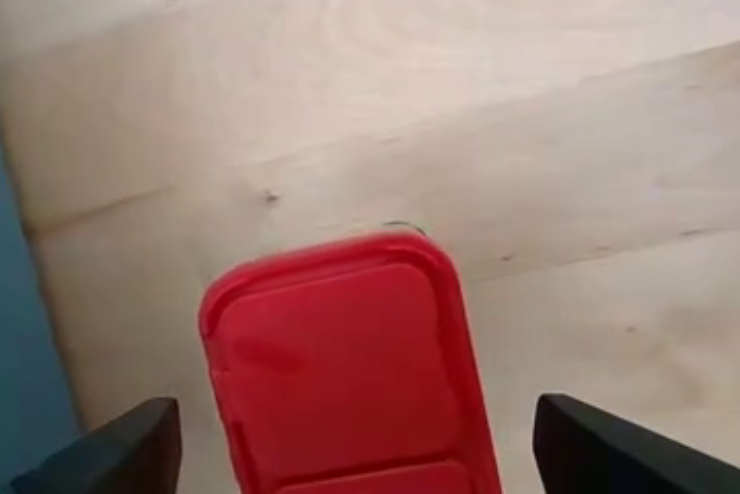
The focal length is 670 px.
(1) left/right + up/down from the gripper's centerline to the red lid at (334, 328)
[m] A rough figure will do. Tell me briefly.
Solution: Jog 0.00 m to the left and 0.01 m up.
(2) Forward distance along the gripper's axis, fingertips to the red lid at (334, 328) (m)? A rough figure will do. Tell me briefly.
Solution: Around 0.02 m to go.
